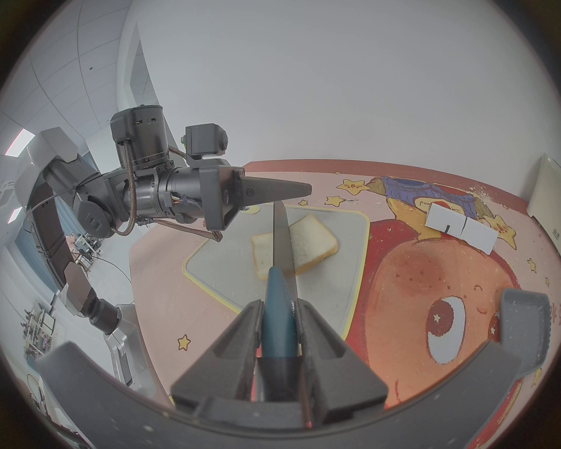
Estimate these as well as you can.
How far does pixel (194, 180) lie from the point of view of this shot (mm)? Just the number. 123
Pixel (365, 148) further away than pixel (221, 173)? yes
farther from camera: pixel (287, 334) than pixel (256, 119)? no
Which one is more distant from the lens: pixel (398, 302) or pixel (249, 324)? pixel (398, 302)
